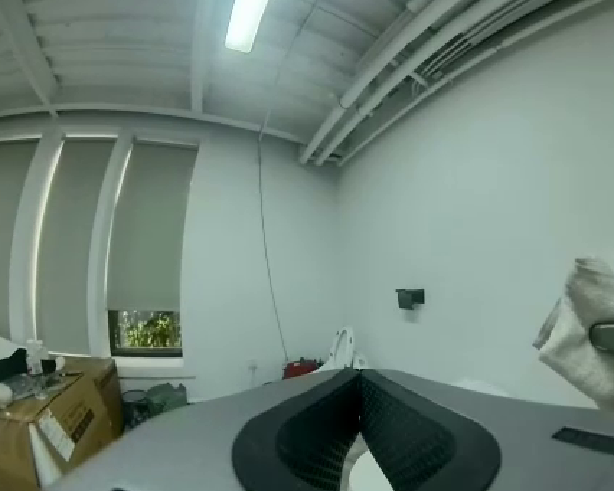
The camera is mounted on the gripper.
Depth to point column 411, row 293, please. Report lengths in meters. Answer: 1.32
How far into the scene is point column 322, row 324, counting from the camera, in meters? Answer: 2.30
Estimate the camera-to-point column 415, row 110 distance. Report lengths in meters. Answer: 1.55
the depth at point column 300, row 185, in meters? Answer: 2.54
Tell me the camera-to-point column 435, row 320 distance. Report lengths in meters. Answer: 1.21
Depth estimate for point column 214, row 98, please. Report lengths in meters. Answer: 2.06
